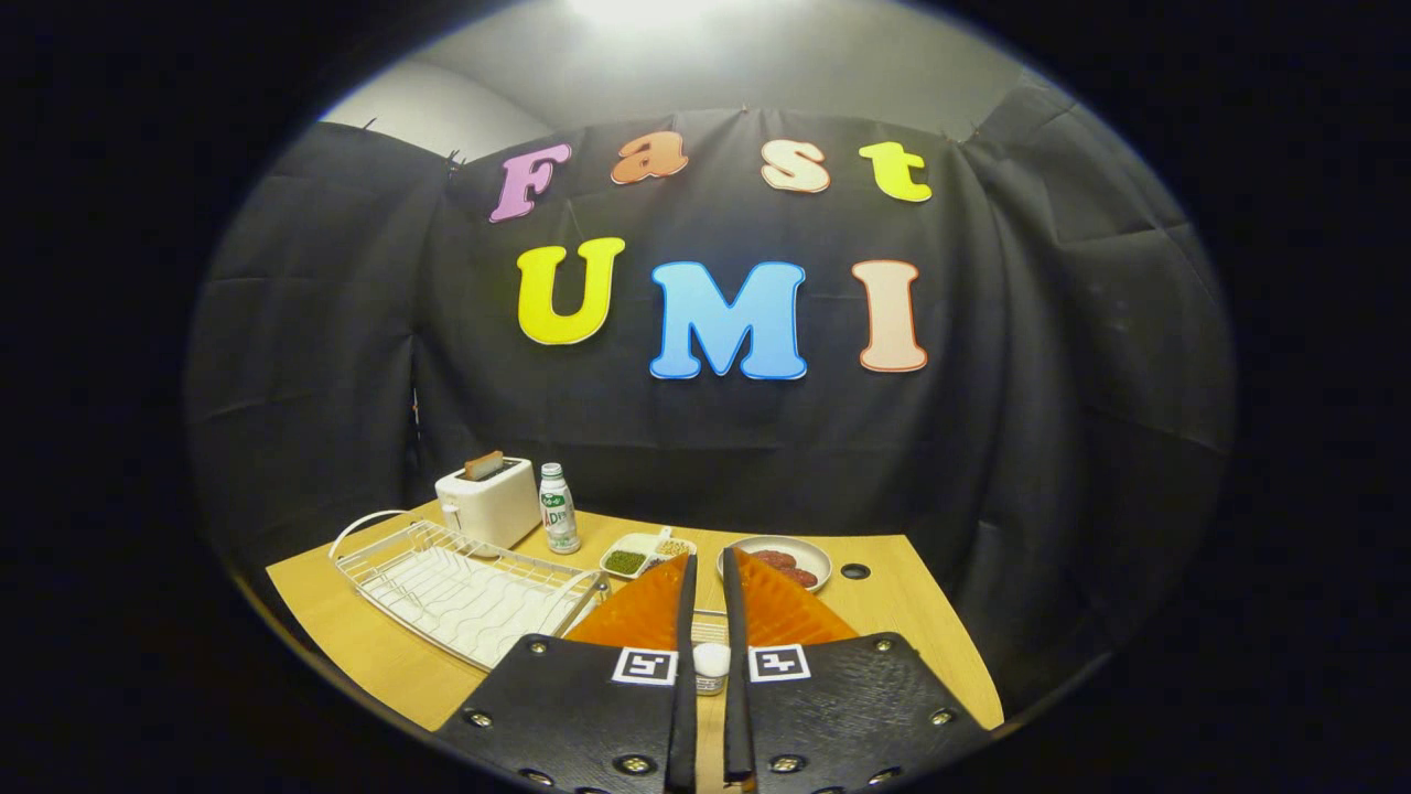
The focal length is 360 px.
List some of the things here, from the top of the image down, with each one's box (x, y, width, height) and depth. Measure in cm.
- orange letter A: [611, 131, 77, 53]; 74.7 cm
- pink letter F: [489, 143, 82, 80]; 77.1 cm
- yellow letter U: [517, 237, 108, 108]; 82.4 cm
- blue letter M: [649, 261, 158, 118]; 77.3 cm
- white toaster: [435, 457, 106, 92]; 55.1 cm
- small white bottle: [539, 462, 42, 92]; 57.7 cm
- white divided food tray: [599, 527, 98, 53]; 63.6 cm
- white round plate: [717, 535, 115, 57]; 59.9 cm

